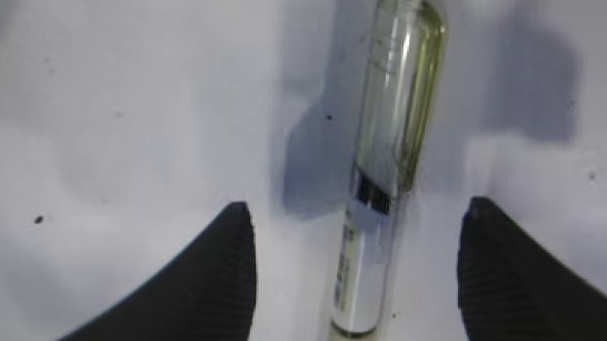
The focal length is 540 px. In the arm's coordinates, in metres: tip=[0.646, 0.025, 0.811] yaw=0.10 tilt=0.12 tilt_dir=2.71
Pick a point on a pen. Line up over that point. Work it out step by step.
Pen: at (382, 177)
Going straight down, the gripper lands at: (354, 204)
Gap right in the image ~ 0.007 m
Gap up in the image ~ 0.006 m
Image right, in the arm's axes = (cos(yaw), sin(yaw)) = (cos(0.10), sin(0.10)) = (0.995, 0.100)
Image up, in the arm's axes = (-sin(yaw), cos(yaw)) = (-0.100, 0.995)
Move = gap right * image right + gap up * image up = 0.007 * (0.995, 0.100) + 0.006 * (-0.100, 0.995) = (0.006, 0.007) m
New position = tip + move = (0.646, 0.025) + (0.006, 0.007) = (0.652, 0.032) m
Distance to move = sqrt(0.006**2 + 0.007**2) = 0.009 m
Lined up before the move (within 0.02 m)? 0.009 < 0.02, so yes
